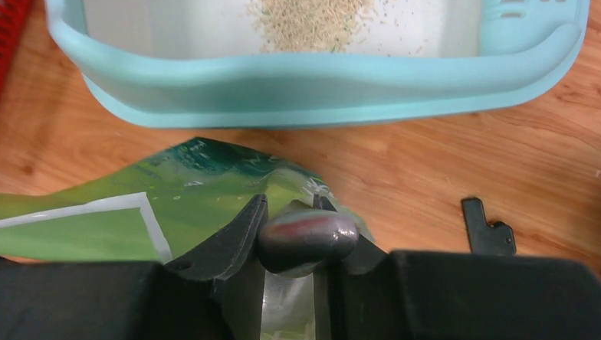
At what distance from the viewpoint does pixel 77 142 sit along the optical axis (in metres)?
0.400

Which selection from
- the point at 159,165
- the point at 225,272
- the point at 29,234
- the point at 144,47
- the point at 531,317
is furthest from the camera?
the point at 144,47

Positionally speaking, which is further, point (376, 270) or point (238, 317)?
point (238, 317)

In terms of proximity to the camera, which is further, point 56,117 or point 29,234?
point 56,117

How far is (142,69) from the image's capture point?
0.229 metres

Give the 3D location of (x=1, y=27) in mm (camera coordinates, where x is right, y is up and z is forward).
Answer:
(-352, 167, 369)

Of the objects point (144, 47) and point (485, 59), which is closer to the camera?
point (485, 59)

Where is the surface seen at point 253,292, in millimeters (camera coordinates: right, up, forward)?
(-14, -38, 100)

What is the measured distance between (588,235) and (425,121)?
0.743 ft

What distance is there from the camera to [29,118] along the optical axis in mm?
401

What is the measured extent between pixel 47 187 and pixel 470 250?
1.717 ft

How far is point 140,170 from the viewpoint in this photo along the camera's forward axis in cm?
23.5

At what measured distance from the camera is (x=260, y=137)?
395 mm

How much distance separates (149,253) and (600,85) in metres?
0.501

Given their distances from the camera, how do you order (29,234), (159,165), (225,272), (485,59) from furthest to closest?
1. (485,59)
2. (159,165)
3. (29,234)
4. (225,272)

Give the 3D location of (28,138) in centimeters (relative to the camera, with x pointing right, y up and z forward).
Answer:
(-34.6, 3.9, 40.1)

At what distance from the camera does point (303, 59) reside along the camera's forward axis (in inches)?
9.22

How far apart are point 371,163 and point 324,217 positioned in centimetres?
31.8

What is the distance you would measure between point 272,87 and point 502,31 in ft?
0.694

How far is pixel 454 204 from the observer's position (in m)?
0.392

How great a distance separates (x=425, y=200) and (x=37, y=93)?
0.500 metres

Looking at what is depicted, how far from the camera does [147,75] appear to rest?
0.232 meters

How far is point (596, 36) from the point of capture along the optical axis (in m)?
0.387
